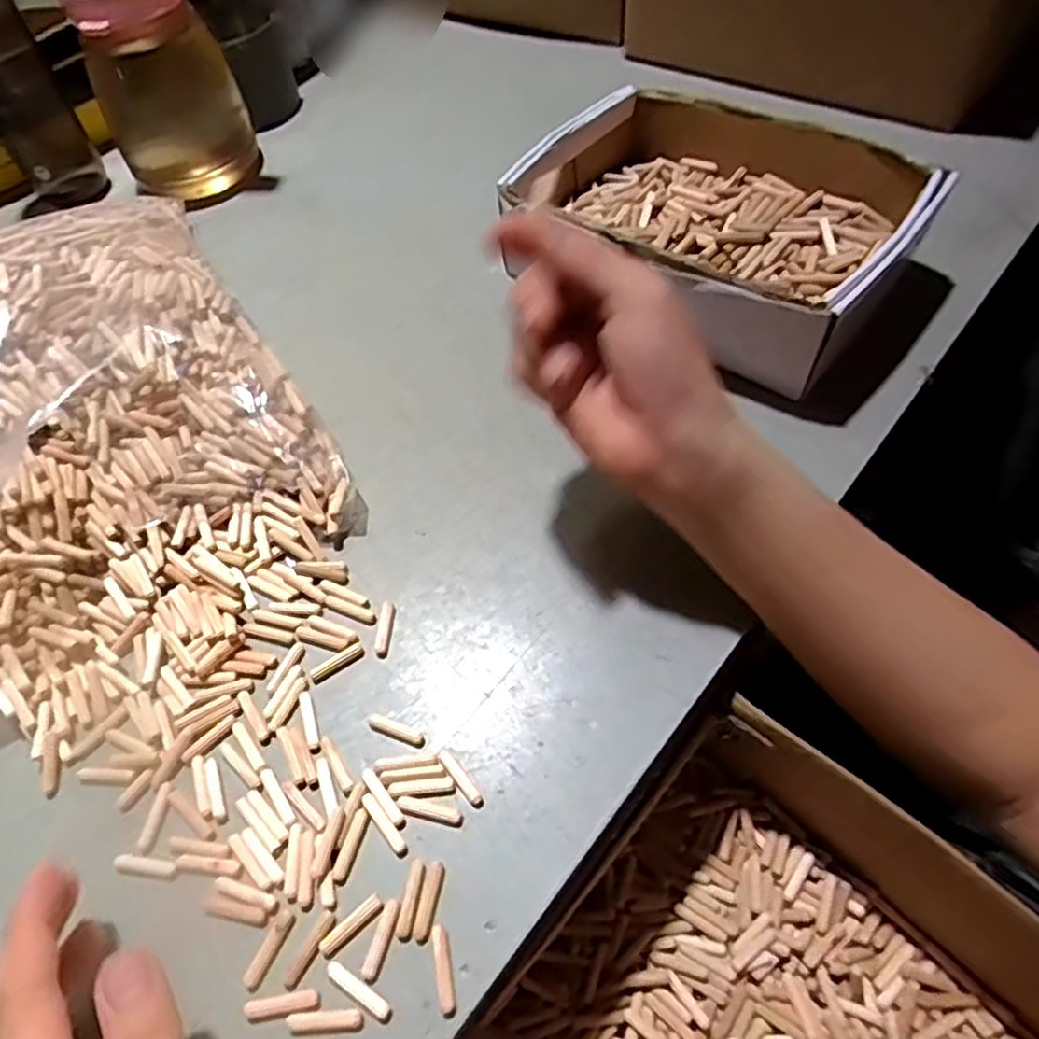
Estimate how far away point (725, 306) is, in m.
0.458
